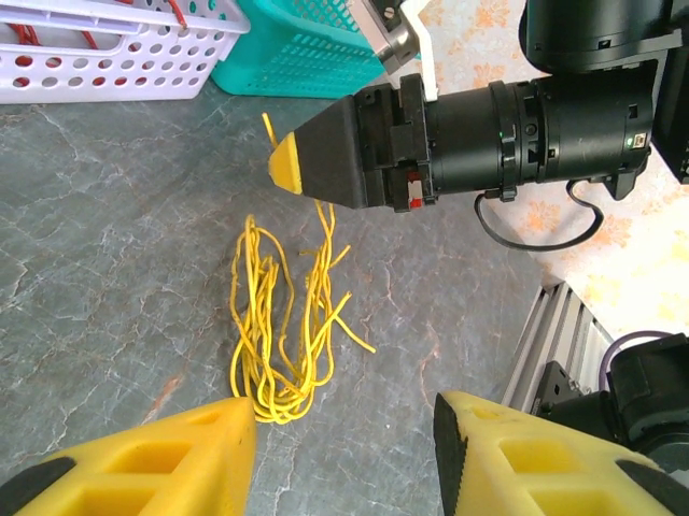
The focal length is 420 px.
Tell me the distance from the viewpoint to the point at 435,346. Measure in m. 0.380 meters.
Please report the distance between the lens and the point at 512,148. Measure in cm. 21.0 centimeters.
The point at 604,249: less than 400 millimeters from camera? No.
